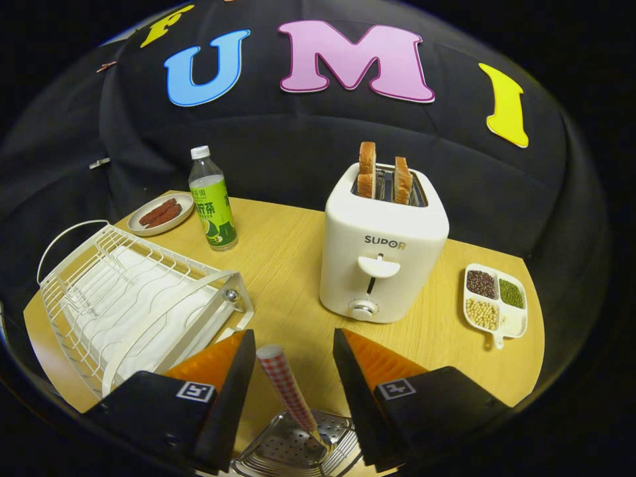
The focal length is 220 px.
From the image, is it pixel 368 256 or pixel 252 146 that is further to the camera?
pixel 252 146

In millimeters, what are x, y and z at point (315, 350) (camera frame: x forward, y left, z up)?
(218, 0, -147)

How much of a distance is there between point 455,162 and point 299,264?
44.7 centimetres

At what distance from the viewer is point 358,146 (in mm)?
445

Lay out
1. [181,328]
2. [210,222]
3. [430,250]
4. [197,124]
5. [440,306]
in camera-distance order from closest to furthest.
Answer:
[430,250] → [181,328] → [440,306] → [210,222] → [197,124]

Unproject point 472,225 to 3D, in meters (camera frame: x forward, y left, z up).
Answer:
(0.494, -0.435, 0.046)

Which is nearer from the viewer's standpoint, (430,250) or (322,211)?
(430,250)

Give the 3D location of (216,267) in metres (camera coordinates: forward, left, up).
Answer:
(0.328, 0.167, -0.055)

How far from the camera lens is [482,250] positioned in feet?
1.227

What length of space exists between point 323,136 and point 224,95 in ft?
0.979

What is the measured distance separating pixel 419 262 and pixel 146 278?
0.398m

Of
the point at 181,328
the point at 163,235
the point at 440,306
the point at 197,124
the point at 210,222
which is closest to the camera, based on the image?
the point at 181,328

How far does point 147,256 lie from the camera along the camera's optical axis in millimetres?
317

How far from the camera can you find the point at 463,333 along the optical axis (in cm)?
21.8

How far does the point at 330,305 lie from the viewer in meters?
0.256

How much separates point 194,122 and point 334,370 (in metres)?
0.724

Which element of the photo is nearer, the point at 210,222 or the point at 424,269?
the point at 424,269

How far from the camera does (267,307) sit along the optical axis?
10.61 inches

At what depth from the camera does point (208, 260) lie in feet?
1.119

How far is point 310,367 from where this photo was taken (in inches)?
7.82

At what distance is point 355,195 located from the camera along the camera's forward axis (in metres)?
0.227

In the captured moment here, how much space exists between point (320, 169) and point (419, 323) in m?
0.427

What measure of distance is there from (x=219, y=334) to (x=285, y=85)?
0.557 meters
